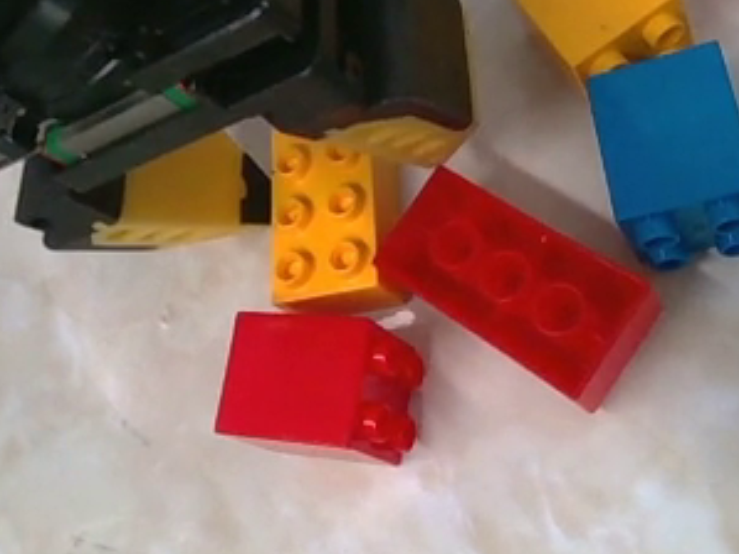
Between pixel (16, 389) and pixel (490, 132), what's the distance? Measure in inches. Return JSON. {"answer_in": 6.9}
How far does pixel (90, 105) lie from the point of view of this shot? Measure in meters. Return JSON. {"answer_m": 0.190}
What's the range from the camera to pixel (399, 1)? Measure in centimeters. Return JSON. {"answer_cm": 20.0}
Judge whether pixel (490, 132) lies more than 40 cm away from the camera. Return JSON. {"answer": false}
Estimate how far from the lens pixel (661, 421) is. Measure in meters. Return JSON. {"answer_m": 0.234}
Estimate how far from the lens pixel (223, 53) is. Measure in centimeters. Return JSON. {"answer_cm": 17.4}
